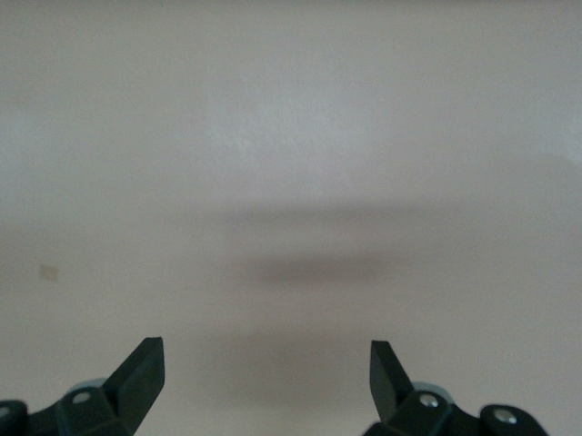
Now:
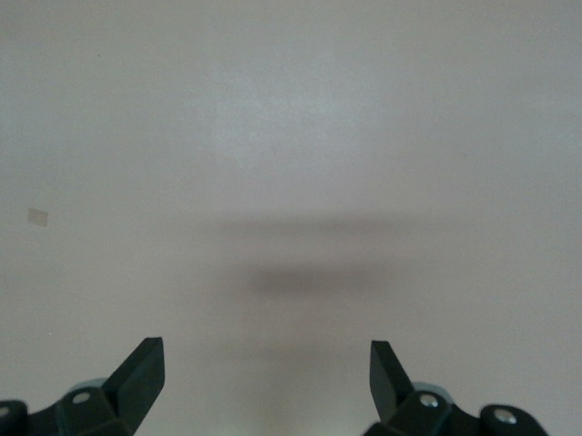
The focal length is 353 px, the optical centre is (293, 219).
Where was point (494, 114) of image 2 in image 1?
[486, 171]
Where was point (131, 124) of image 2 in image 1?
[136, 186]
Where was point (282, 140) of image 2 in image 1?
[281, 199]
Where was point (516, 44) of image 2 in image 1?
[505, 104]
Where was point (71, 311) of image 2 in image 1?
[80, 362]
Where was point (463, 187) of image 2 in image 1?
[458, 240]
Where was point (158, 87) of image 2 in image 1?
[162, 151]
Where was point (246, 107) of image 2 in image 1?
[247, 168]
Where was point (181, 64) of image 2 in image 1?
[183, 128]
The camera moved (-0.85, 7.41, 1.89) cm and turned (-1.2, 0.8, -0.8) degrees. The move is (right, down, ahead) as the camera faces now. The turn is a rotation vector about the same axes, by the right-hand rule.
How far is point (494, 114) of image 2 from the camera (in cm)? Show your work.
Same point in image 1: (486, 171)
Lens distortion: small
With the camera's turn undone = (486, 171) rotated by (1.2, -0.8, 0.8) degrees = (481, 166)
Parallax in y = 166 − 114 = 52 px
Pixels from centre = 166 − 219 = -53 px
Depth = (focal length × move down − pixels from centre × move ahead) ÷ parallax = (353 × 7.41 − (-53) × 1.89) ÷ 52 = (2615.73 − (-100.17)) ÷ 52 = 2715.9 ÷ 52 = 52.2 cm
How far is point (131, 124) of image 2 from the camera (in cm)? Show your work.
Same point in image 1: (136, 186)
Lens distortion: small
With the camera's turn undone = (136, 186) rotated by (1.2, -0.8, 0.8) degrees = (130, 176)
Parallax in y = 176 − 124 = 52 px
Pixels from centre = 176 − 219 = -43 px
Depth = (focal length × move down − pixels from centre × move ahead) ÷ parallax = (353 × 7.41 − (-43) × 1.89) ÷ 52 = (2615.73 − (-81.27)) ÷ 52 = 2697 ÷ 52 = 51.9 cm
